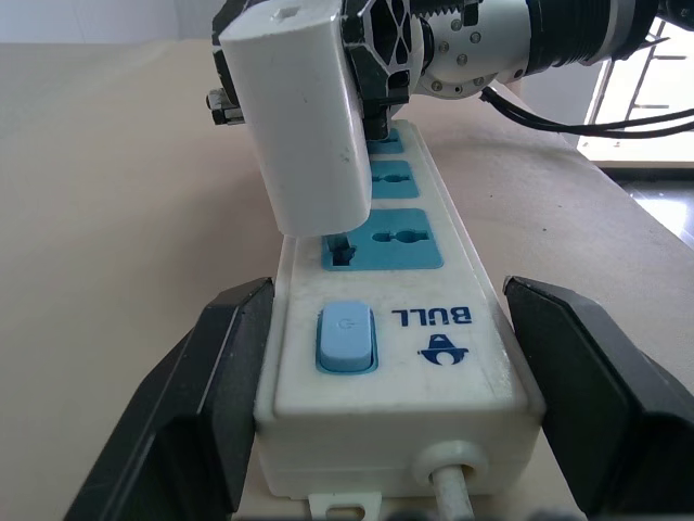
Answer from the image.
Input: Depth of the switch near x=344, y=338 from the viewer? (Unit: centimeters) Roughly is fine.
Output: 9 cm.
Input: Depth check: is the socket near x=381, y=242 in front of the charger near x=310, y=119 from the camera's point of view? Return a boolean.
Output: False
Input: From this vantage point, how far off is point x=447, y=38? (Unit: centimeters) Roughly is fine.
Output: 22 cm.
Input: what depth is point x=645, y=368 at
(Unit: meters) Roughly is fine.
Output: 0.06 m.
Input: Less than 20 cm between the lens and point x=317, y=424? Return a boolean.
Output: True
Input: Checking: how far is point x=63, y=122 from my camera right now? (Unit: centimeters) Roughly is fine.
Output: 33 cm.
